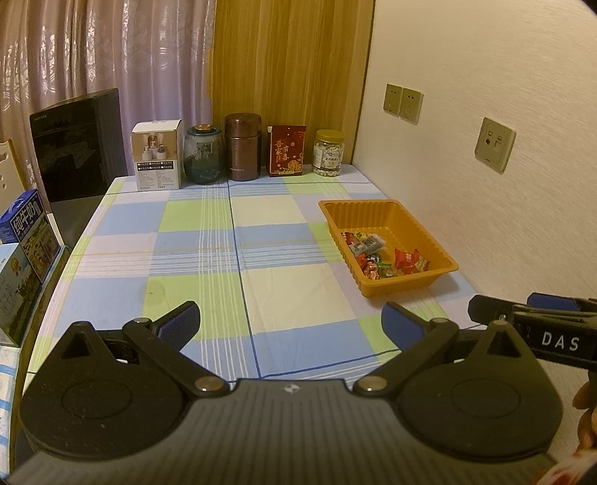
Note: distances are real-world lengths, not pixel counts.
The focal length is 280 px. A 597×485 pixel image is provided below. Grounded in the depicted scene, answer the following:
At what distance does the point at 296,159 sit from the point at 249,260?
1.418 feet

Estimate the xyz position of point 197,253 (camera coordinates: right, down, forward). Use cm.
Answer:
(-18.8, 3.5, 54.9)

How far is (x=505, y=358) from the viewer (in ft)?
0.185

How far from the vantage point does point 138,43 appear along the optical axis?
1.142 metres

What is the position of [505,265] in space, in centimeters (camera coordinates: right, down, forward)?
(42.3, 5.7, 42.7)

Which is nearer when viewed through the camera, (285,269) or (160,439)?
(160,439)

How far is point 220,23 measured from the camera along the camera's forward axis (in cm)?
62.3

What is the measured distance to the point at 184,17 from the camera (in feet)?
3.611

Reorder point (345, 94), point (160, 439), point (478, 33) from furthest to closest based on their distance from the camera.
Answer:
point (345, 94), point (478, 33), point (160, 439)

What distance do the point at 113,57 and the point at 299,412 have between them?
186.5 centimetres

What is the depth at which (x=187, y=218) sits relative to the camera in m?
0.652

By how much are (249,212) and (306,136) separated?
0.391 meters

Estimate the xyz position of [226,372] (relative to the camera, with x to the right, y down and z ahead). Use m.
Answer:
(-0.088, 0.188, 0.348)

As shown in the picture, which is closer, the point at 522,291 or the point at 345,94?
the point at 522,291

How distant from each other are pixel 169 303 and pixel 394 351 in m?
0.376

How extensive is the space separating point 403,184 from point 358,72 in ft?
1.402

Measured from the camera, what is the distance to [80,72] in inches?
42.04

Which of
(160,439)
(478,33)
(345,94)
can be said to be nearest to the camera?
(160,439)

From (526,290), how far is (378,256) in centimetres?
32.1

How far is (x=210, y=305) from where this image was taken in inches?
17.57

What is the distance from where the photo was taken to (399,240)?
629 mm

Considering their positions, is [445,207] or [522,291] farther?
[445,207]

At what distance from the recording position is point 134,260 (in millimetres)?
508
